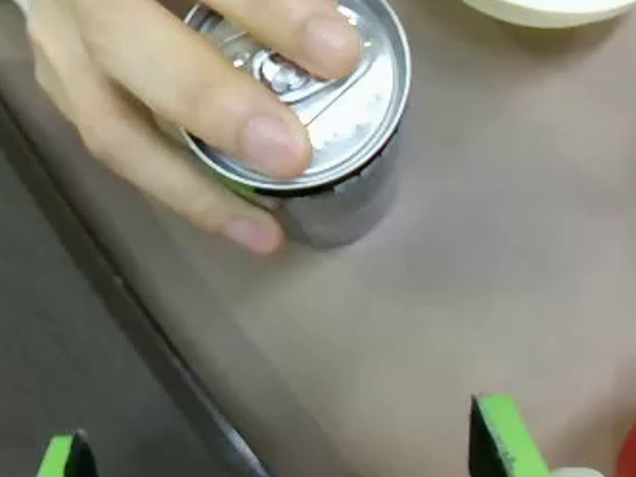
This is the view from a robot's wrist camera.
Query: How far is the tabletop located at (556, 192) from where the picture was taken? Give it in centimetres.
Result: approximately 25.3 cm
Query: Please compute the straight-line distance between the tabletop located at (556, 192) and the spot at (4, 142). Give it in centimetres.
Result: approximately 20.6 cm
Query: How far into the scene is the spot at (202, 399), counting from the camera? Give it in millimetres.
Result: approximately 223 mm
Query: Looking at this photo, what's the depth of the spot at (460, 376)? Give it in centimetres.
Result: approximately 24.1 cm
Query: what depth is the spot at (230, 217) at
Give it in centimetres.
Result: approximately 18.6 cm
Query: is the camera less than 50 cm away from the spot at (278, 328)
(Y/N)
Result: Y
